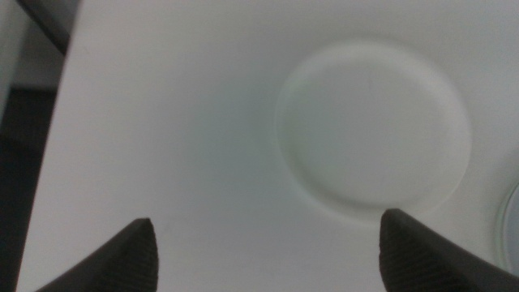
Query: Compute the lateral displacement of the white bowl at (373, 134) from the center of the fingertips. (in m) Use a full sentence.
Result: With respect to the gripper tips, the lateral displacement of the white bowl at (373, 134) is 0.109 m right.
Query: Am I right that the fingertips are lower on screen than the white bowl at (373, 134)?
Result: Yes.
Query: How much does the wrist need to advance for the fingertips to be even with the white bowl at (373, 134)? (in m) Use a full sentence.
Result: The remaining forward travel before the fingers are even with the white bowl at (373, 134) is 0.242 m.
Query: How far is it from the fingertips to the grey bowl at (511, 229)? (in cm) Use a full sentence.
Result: The gap from the gripper tips to the grey bowl at (511, 229) is around 32.1 cm.
